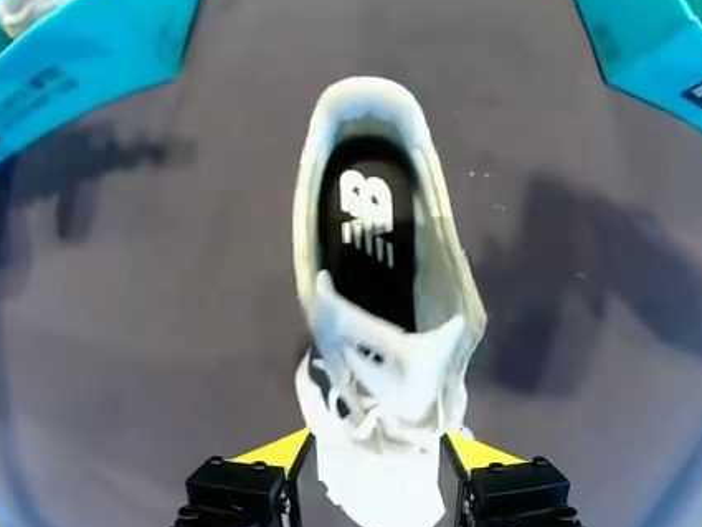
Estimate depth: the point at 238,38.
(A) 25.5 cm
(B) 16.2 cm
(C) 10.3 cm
A

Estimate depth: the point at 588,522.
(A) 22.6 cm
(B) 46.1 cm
A

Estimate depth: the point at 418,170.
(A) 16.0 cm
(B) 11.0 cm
A

